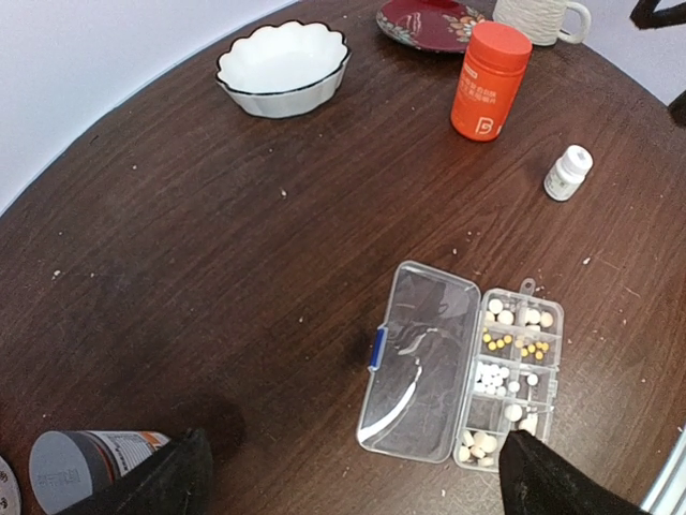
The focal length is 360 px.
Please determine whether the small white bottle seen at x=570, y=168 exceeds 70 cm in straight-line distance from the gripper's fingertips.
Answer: no
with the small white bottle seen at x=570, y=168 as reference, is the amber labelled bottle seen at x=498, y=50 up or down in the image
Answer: up
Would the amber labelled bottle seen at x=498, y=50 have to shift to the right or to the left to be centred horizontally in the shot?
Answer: left
